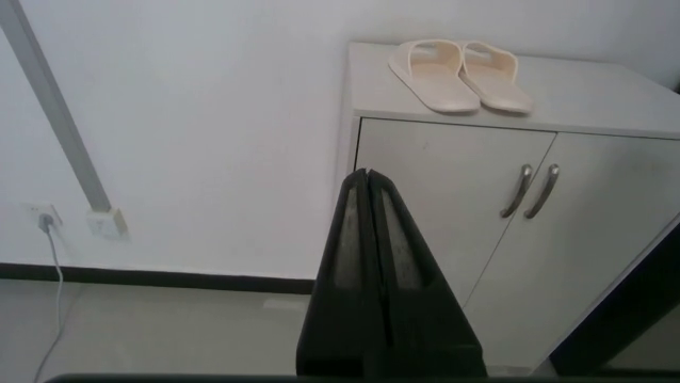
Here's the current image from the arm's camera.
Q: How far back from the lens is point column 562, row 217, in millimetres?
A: Approximately 418 millimetres.
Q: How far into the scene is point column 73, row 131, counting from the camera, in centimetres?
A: The depth is 56.5 centimetres.
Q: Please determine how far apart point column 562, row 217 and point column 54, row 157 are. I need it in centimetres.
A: The distance is about 79.3 centimetres.
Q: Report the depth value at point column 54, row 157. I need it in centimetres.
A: Roughly 59.8 centimetres from the viewpoint.
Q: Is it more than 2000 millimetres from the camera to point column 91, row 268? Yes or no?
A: No
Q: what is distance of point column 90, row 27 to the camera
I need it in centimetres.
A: 48.1 centimetres or so.
